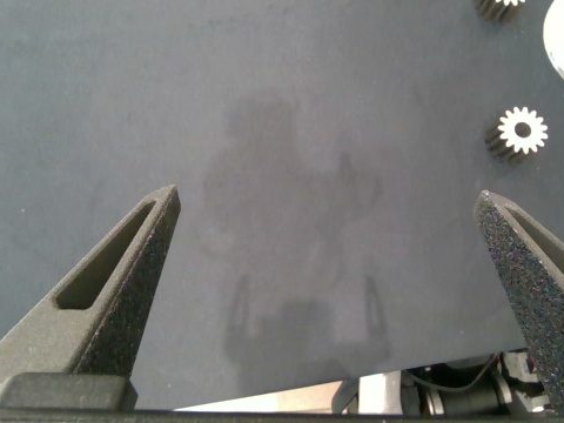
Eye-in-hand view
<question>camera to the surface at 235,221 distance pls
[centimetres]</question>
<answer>roughly 33.8 cm</answer>
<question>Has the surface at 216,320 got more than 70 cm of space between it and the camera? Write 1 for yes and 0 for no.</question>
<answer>0</answer>
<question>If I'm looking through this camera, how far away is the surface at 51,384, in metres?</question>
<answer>roughly 0.062 m</answer>
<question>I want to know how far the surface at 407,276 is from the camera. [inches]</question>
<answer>roughly 12.7 in</answer>
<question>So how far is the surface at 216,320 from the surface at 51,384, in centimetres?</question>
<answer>roughly 27.0 cm</answer>
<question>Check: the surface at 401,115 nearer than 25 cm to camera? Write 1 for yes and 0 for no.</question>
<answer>0</answer>
